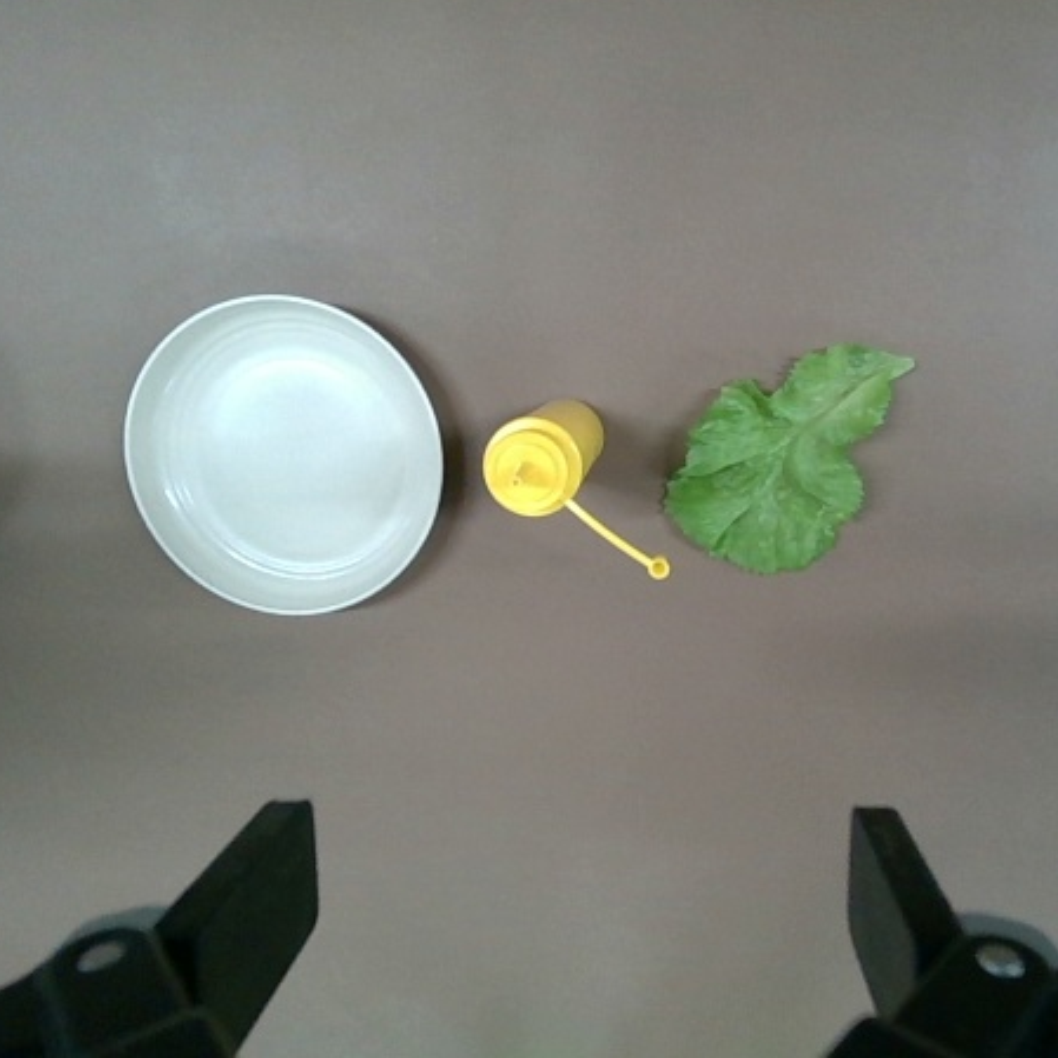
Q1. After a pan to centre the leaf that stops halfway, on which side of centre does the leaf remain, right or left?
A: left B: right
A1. B: right

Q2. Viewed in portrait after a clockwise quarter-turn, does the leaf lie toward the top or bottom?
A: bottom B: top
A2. A: bottom

